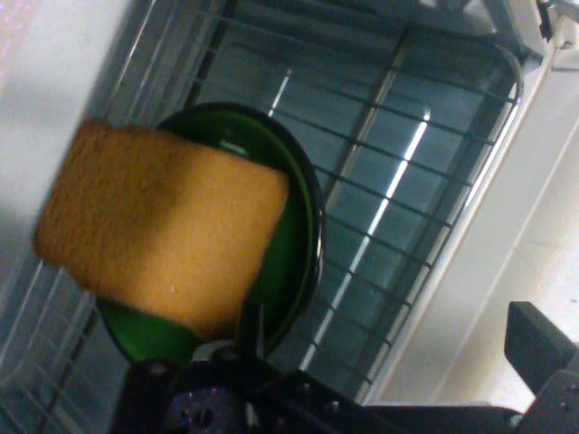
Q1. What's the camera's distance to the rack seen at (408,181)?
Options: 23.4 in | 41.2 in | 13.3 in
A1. 13.3 in

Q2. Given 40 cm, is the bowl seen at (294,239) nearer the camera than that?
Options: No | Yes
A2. Yes

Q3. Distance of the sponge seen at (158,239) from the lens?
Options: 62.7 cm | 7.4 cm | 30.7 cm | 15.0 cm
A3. 30.7 cm

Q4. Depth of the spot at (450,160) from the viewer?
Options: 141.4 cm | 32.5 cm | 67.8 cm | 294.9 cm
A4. 32.5 cm

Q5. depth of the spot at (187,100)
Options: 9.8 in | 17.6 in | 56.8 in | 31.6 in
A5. 17.6 in

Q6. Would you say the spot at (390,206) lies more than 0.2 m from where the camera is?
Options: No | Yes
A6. Yes

